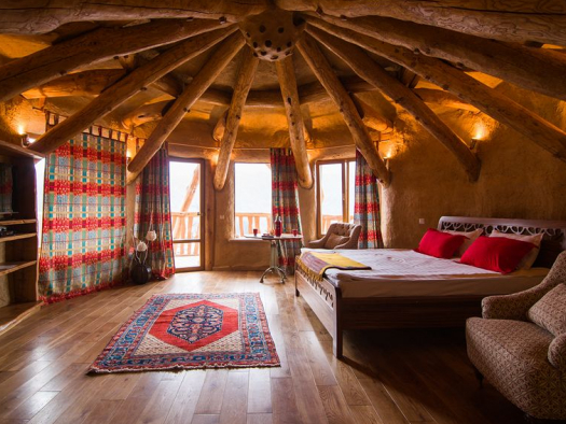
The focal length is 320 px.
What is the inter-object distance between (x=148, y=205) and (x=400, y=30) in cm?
479

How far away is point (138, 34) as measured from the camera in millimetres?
2875

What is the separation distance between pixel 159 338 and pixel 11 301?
2331 mm

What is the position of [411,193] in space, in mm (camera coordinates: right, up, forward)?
(2170, 323, 5501)

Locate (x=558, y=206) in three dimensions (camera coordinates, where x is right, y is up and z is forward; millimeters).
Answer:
(2872, 63, 3421)

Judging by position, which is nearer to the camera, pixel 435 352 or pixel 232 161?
pixel 435 352

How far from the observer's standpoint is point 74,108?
4.60 metres

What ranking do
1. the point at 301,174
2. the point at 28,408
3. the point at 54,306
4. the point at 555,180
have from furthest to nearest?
the point at 301,174 > the point at 54,306 > the point at 555,180 > the point at 28,408

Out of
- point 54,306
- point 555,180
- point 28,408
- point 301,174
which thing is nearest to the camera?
point 28,408

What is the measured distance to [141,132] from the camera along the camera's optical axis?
5722mm

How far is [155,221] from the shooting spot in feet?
18.9

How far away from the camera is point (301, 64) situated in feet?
15.0

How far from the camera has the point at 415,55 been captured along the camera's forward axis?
10.7 ft

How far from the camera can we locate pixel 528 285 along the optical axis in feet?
9.77

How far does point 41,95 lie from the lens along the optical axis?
12.2ft

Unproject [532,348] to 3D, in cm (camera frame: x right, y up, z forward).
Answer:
(140, -77, 185)

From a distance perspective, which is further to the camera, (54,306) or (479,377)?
(54,306)

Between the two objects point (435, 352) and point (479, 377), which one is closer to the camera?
point (479, 377)

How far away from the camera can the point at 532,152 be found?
3702 millimetres

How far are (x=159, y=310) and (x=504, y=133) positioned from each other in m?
4.82

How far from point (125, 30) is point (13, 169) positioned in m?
2.28

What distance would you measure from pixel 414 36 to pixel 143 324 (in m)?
3.79

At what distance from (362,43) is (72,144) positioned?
414 centimetres
